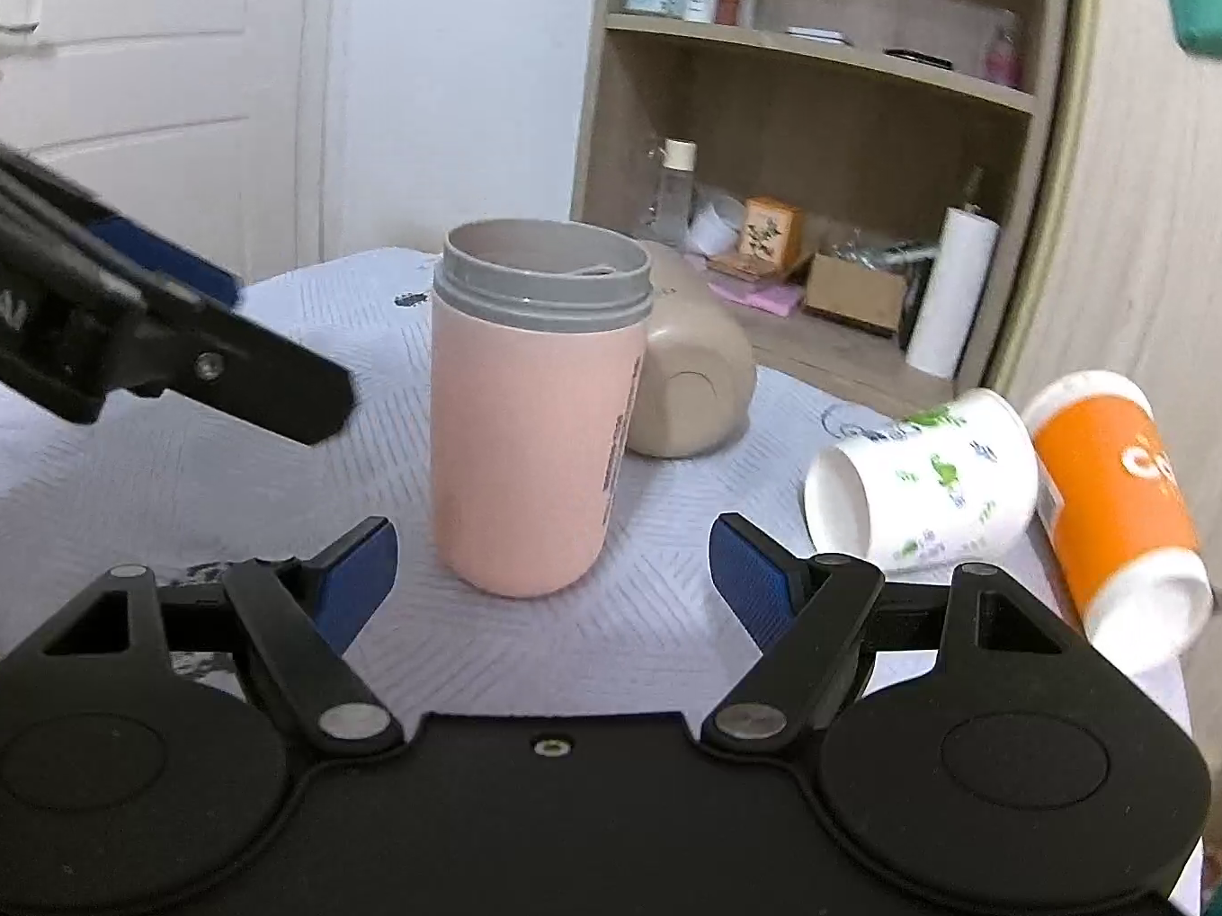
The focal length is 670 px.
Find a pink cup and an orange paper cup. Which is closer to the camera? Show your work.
Pink cup: at (537, 409), depth ≈ 17.5 cm
Orange paper cup: at (1115, 497), depth ≈ 20.3 cm
Compare the depths: 17.5 < 20.3
Closer: pink cup
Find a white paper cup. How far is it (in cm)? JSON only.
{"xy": [922, 478], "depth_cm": 21.5}
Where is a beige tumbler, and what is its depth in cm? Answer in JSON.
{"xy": [688, 391], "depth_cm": 27.8}
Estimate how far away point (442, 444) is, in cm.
19.7
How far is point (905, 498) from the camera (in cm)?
21.3
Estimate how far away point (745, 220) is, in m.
0.84
